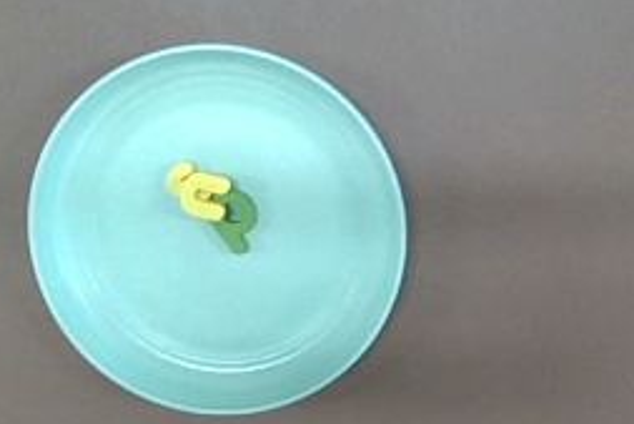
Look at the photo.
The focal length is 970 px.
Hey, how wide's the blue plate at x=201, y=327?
Around 7.8 inches.
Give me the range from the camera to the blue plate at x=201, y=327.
Around 21.5 inches.
